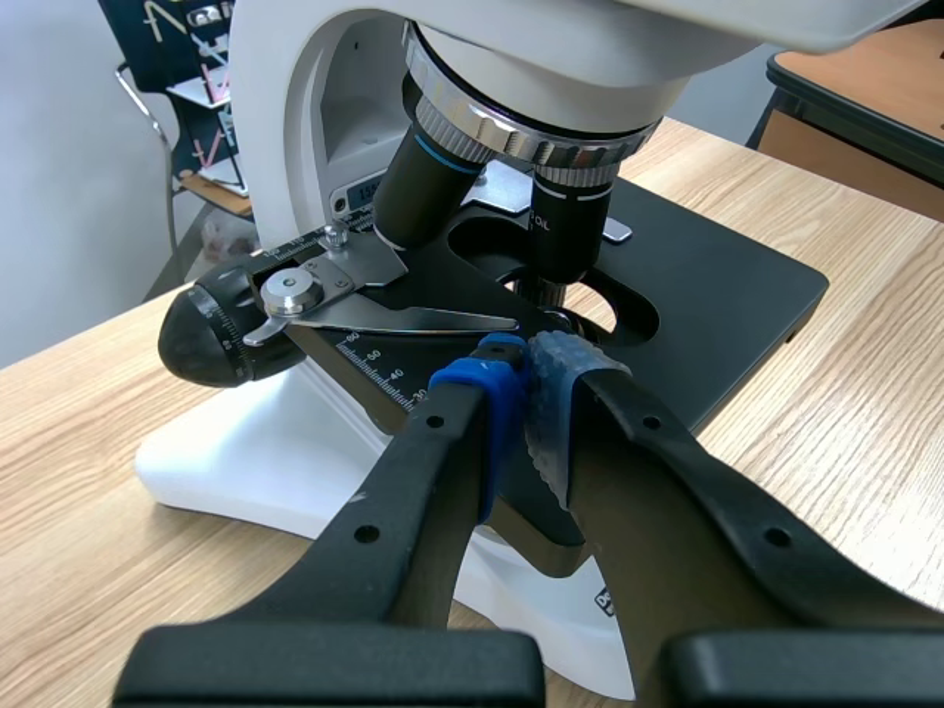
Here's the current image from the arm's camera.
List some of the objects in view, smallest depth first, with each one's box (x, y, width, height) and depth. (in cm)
- white microscope: [137, 0, 783, 699]; 13.8 cm
- brown wooden desk: [0, 121, 944, 587]; 38.0 cm
- brown wooden desk: [752, 19, 192, 202]; 71.1 cm
- black chair: [99, 0, 153, 283]; 107.1 cm

